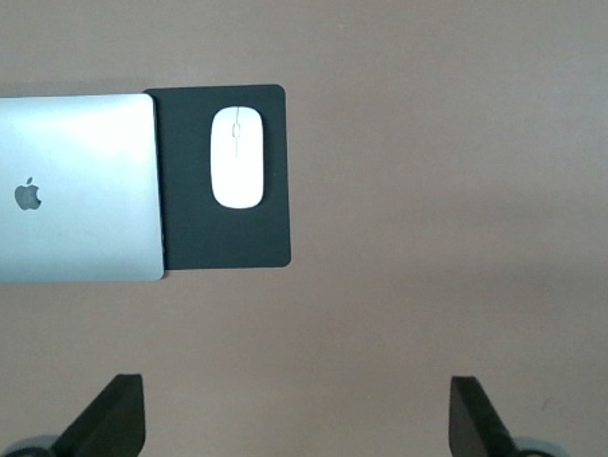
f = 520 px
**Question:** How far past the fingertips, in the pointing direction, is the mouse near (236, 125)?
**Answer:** 42 cm

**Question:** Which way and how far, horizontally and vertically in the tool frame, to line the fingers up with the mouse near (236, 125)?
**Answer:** Left by 9 cm and up by 11 cm

